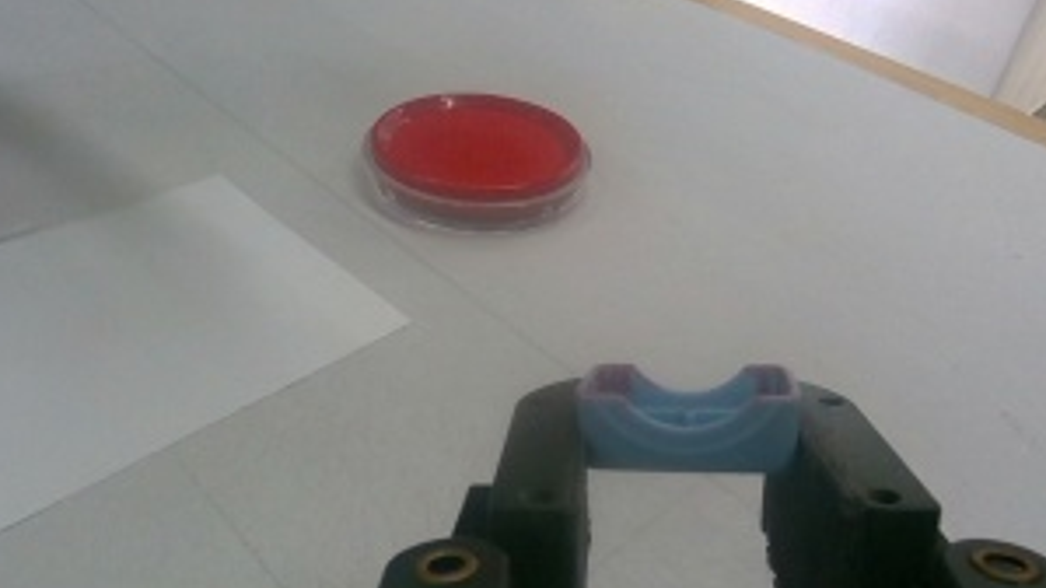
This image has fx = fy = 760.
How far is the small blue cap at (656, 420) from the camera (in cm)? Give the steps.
Real size ≈ 2.3 cm
Edges: (578, 420), (799, 420)
Size in the image = 799 - 578 = 221 px
Depth = focal length * real size / size in the image = 760 * 2.3 / 221 = 7.9 cm
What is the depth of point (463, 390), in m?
0.200
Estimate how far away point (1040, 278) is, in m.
0.277
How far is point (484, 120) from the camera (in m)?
0.284
